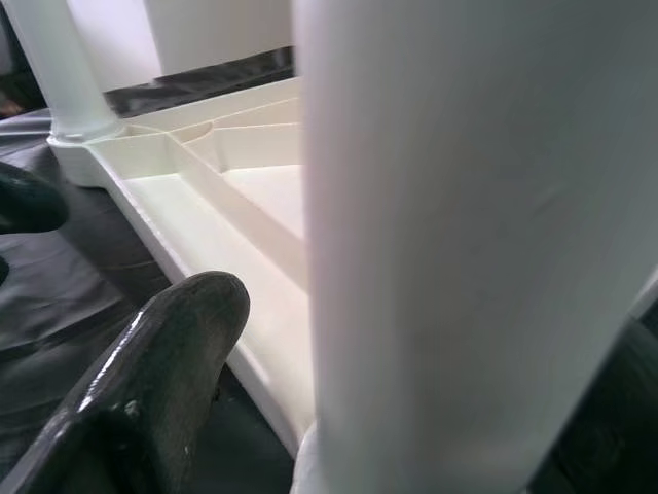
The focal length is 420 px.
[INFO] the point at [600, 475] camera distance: 2.5 in
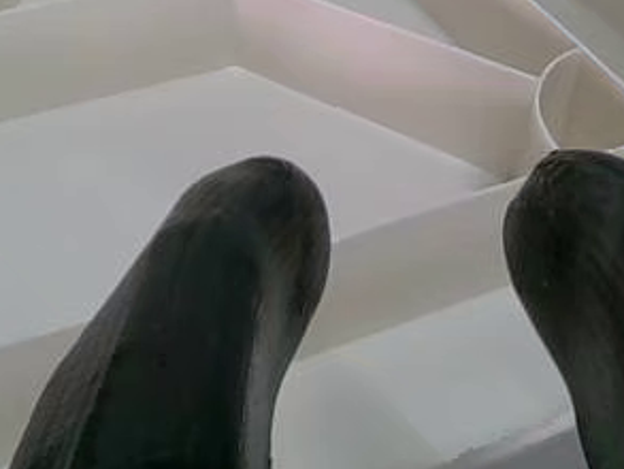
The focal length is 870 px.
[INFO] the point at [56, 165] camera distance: 6.9 in
